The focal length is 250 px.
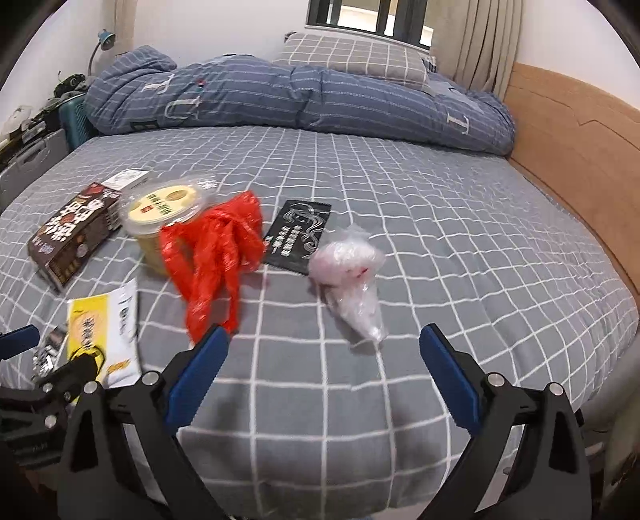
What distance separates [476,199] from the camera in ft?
1.493

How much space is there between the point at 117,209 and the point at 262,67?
658 millimetres

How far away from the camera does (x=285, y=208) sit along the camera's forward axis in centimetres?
30.6

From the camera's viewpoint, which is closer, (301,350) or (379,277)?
(301,350)

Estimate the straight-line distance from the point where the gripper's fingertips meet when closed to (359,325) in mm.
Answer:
50

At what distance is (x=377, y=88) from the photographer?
25.12 inches

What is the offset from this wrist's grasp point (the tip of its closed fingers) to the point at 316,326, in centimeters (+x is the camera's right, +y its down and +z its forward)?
(-0.9, 1.6, 6.3)

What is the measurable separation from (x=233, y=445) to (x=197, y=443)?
0.024 metres

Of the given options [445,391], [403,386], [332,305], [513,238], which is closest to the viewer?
[445,391]

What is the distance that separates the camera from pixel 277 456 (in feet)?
0.380

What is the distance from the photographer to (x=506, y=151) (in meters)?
0.872

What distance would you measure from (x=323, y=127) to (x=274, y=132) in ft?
0.514

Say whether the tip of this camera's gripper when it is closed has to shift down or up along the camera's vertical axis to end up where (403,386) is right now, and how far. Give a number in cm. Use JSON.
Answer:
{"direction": "down", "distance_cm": 5.7}

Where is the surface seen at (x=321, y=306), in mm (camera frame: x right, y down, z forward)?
(-4, 39, 210)

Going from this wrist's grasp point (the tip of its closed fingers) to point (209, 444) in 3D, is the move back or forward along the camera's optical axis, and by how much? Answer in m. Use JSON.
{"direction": "back", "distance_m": 0.020}

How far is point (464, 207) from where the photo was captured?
1.319 ft

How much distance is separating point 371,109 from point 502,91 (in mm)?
916

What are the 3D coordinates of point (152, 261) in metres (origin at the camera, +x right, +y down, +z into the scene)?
(-0.167, 0.000, 0.194)

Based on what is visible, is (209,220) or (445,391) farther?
(209,220)

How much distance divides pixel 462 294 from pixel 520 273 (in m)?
0.135

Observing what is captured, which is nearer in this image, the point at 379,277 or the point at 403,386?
the point at 403,386

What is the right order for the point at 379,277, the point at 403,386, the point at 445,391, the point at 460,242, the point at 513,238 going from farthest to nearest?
the point at 513,238, the point at 460,242, the point at 379,277, the point at 403,386, the point at 445,391

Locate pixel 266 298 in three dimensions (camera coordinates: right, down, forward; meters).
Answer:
(-0.051, 0.033, 0.207)

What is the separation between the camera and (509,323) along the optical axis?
21.2 centimetres

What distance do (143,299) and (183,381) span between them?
0.167 m

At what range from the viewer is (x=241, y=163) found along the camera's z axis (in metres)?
0.441

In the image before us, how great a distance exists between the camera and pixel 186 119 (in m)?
0.645
